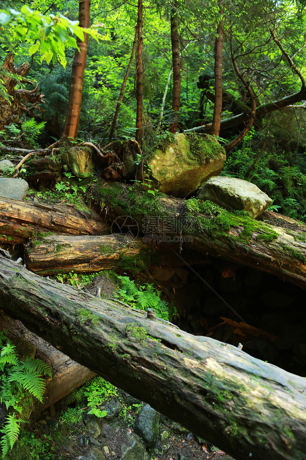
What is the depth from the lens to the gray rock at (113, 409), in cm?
390.6
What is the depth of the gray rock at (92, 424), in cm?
362.7
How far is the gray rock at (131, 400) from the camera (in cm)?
413.7
